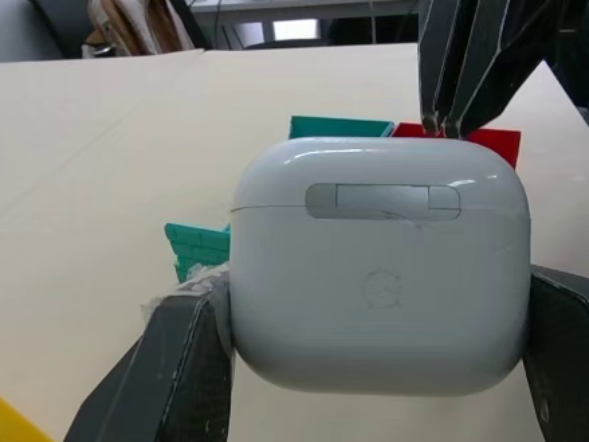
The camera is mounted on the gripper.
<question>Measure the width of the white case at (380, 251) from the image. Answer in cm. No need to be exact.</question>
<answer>5 cm</answer>
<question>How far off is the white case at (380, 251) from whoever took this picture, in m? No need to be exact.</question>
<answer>0.09 m</answer>
